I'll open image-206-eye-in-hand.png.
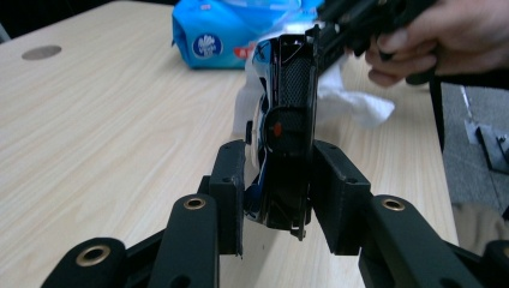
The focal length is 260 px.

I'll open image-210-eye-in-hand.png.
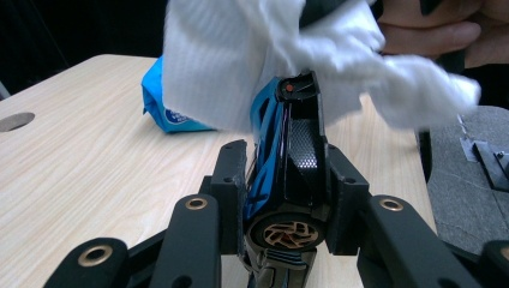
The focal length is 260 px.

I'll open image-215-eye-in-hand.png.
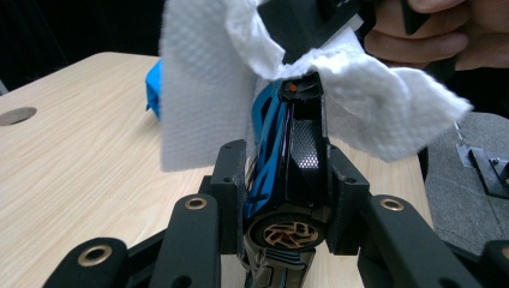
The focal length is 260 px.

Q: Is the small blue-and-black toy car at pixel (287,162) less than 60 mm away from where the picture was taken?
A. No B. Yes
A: A
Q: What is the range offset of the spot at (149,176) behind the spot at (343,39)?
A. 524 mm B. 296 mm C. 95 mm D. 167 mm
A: D
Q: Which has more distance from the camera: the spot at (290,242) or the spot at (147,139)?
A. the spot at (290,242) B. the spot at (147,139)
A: B
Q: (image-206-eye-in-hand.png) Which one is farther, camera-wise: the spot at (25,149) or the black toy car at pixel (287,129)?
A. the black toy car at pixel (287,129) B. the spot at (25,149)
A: B
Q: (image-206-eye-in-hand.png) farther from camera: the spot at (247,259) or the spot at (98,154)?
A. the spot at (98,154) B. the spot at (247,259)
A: A
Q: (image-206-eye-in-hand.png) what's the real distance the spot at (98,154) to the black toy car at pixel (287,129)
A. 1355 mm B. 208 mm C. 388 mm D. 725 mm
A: B
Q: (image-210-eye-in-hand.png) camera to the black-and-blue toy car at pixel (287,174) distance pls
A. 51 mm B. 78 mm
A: B
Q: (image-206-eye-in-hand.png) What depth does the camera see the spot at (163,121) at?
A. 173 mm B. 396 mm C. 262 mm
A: C
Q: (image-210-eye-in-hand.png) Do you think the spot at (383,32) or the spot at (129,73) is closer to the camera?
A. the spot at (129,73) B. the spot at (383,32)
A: B
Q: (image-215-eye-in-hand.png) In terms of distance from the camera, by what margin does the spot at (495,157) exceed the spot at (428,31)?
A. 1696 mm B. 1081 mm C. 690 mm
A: B
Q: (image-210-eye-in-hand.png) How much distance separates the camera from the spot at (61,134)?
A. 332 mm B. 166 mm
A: A
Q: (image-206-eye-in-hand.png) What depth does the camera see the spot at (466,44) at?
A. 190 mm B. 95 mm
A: A
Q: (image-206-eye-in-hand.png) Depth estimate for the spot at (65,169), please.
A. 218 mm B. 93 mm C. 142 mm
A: A
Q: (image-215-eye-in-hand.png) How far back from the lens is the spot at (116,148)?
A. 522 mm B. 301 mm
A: B
